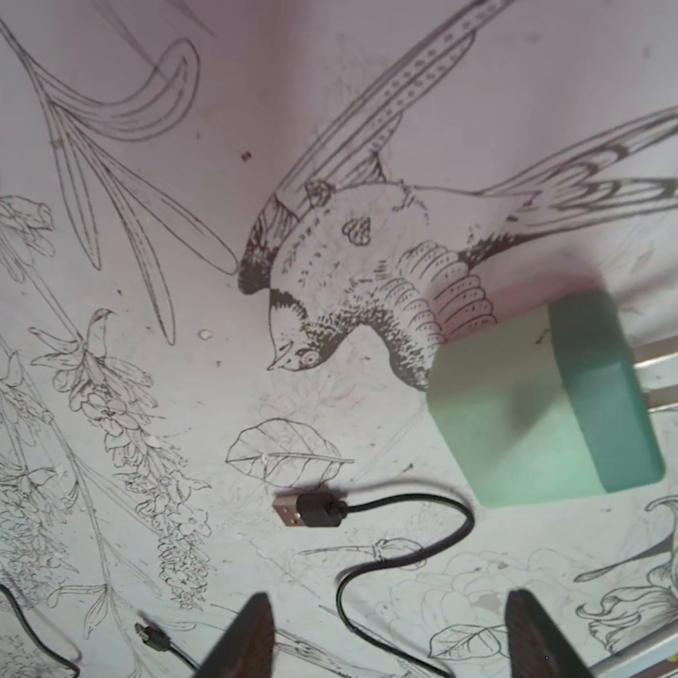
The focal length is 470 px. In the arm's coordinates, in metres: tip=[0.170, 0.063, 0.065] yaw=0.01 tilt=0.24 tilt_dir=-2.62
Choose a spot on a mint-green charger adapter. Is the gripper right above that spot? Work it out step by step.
Mint-green charger adapter: pixel (540, 403)
Going straight down, the gripper lands at: (434, 416)
Gap right in the picture ≈ 0.025 m
Gap up in the picture ≈ 0.031 m
Picture right, in the arm's axes = (cos(yaw), sin(yaw)) = (cos(0.01), sin(0.01)) = (1.000, 0.010)
Picture up, in the arm's axes = (-sin(yaw), cos(yaw)) = (-0.010, 1.000)
Move = gap right × picture right + gap up × picture up = 0.025 × (1.000, 0.010) + 0.031 × (-0.010, 1.000) = (0.025, 0.031) m
New position = tip + move = (0.170, 0.063) + (0.025, 0.031) = (0.195, 0.094) m
Distance to move = √(0.025² + 0.031²) = 0.040 m
Lined up (within 0.02 m)? 0.040 ≥ 0.02, so no
